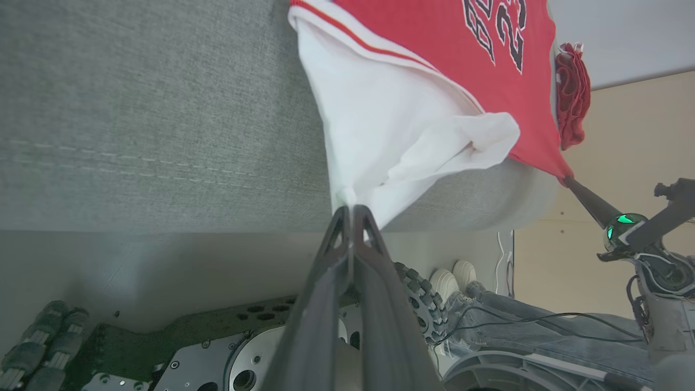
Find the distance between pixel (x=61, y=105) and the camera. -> 8.5 centimeters
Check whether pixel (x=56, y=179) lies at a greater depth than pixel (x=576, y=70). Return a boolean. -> false
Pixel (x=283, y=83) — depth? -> 13.9 centimeters
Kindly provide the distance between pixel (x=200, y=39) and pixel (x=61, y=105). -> 5.9 centimeters
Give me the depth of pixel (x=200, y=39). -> 11.3 centimeters
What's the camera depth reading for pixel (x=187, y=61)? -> 11.1 centimeters
